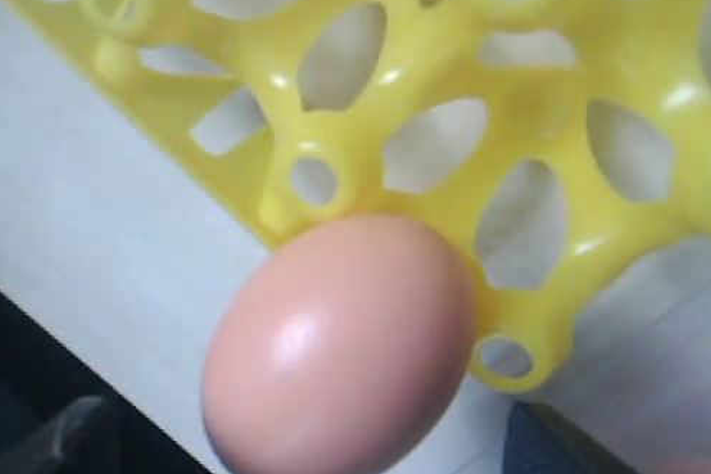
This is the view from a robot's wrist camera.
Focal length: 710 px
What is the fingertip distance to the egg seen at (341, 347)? 2.7 centimetres.
